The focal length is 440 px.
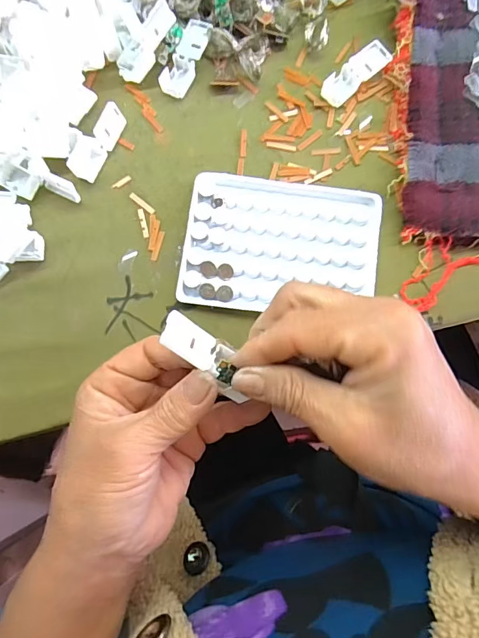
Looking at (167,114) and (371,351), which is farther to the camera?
(167,114)

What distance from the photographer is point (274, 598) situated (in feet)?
0.815

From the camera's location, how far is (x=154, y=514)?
22.5 cm

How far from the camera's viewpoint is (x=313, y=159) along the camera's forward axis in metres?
0.318

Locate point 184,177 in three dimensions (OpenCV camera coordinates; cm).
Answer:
(-4.0, -10.1, 31.5)

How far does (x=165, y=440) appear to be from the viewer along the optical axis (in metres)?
0.208

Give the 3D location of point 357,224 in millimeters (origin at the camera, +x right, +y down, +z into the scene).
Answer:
(82, -66, 306)

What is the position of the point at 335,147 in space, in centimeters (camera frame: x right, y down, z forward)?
(7.0, -12.5, 32.0)

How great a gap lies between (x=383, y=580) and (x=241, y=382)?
0.462 ft

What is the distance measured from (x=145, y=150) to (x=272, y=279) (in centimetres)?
13.2

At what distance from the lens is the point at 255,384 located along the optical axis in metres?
0.200

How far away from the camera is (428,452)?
0.572 feet

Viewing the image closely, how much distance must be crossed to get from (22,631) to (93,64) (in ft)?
1.141

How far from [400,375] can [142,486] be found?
0.127 metres

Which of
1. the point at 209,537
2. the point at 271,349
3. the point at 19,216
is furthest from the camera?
the point at 209,537

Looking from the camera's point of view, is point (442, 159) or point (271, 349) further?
point (442, 159)

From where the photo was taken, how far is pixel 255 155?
31.8 cm

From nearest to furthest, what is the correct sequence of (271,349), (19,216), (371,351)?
(371,351) → (271,349) → (19,216)

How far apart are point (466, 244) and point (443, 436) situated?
183mm

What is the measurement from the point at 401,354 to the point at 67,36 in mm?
315

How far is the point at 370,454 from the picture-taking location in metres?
0.177

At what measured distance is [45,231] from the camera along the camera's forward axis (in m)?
0.303
